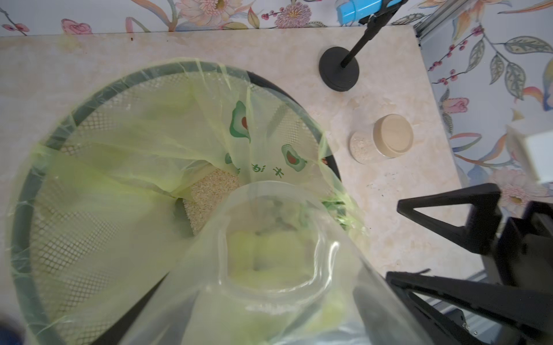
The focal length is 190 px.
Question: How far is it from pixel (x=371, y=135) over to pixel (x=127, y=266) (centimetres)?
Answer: Roughly 43.5 centimetres in a straight line.

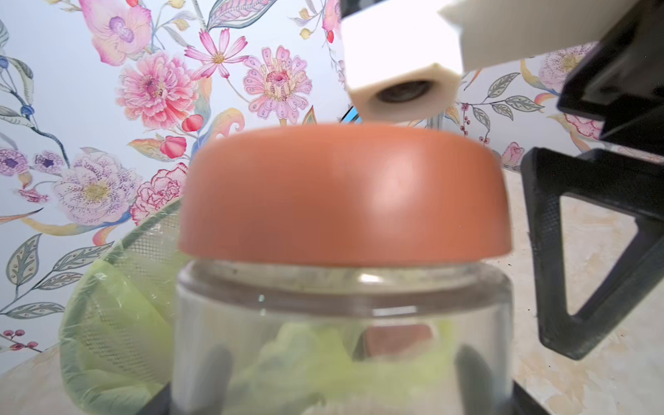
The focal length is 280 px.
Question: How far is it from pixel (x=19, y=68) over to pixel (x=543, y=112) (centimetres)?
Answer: Roughly 96.2 centimetres in a straight line.

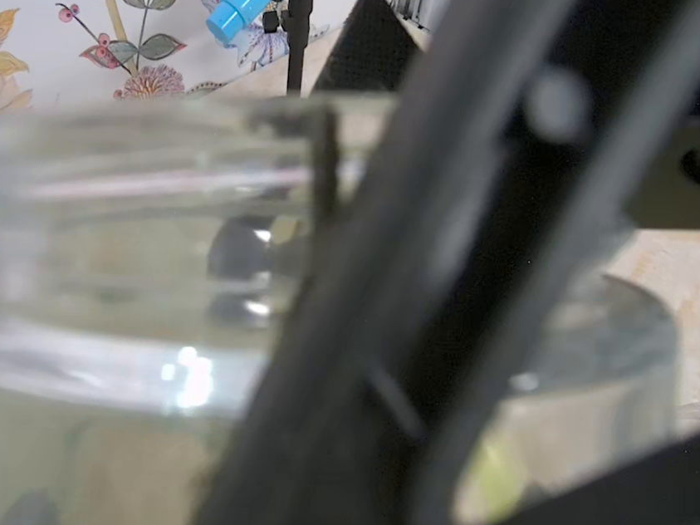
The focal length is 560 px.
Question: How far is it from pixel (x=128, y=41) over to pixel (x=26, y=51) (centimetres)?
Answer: Roughly 10.3 centimetres in a straight line.

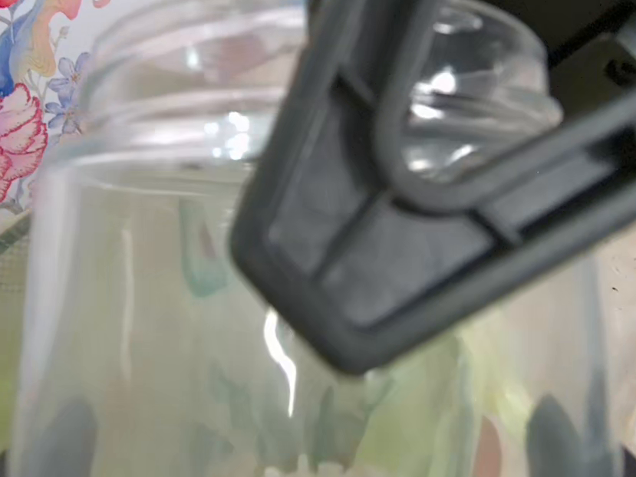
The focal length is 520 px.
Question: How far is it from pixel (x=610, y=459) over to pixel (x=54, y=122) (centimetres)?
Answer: Roughly 54.2 centimetres in a straight line.

